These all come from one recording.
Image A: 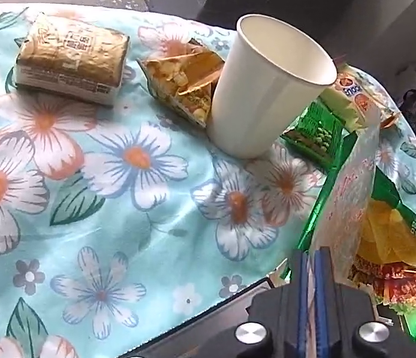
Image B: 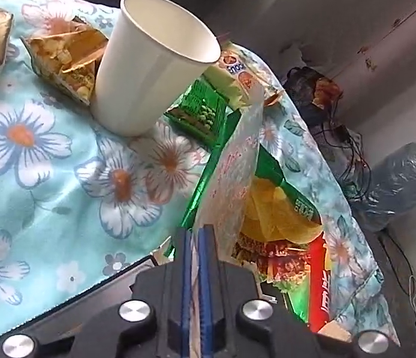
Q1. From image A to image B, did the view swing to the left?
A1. no

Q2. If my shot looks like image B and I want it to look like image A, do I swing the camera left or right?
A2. left

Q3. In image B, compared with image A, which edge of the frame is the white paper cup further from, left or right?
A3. right

